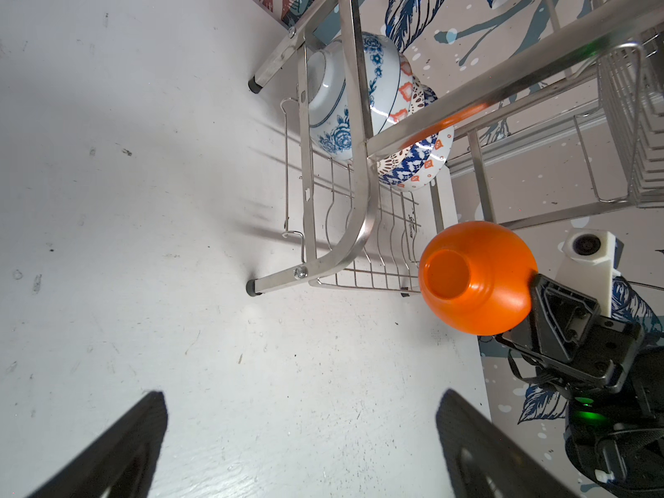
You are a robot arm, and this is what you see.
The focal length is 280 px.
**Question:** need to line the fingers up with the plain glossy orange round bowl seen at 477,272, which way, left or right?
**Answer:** Relative to the end effector, the plain glossy orange round bowl seen at 477,272 falls on the right.

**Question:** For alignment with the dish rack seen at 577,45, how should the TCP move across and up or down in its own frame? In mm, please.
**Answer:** The alignment correction needed for the dish rack seen at 577,45 in the end effector's frame is 118mm right and 104mm up.

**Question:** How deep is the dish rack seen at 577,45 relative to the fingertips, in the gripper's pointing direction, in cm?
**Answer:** The remaining forward travel before the fingers are even with the dish rack seen at 577,45 is 7.7cm.

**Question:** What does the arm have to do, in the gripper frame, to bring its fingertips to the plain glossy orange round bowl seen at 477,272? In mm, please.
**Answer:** The TCP reaches the plain glossy orange round bowl seen at 477,272 after a tool-frame translation of 163mm right, 48mm down and 152mm forward.

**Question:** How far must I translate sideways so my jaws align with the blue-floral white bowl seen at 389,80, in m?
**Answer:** For the fingers to line up with the blue-floral white bowl seen at 389,80, the hand should shift 0.081m right.

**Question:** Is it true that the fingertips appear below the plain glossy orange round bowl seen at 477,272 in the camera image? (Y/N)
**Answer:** Y.

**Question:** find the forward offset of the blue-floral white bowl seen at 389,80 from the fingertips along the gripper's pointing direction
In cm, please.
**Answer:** Looking down the gripper's axis, the fingertips are behind the blue-floral white bowl seen at 389,80 by 21.4cm.

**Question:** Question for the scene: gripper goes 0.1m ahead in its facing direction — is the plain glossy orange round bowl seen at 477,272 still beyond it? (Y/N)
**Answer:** Y

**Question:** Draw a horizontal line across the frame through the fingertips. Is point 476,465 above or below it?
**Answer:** Point 476,465 appears below the fingertips in the frame.

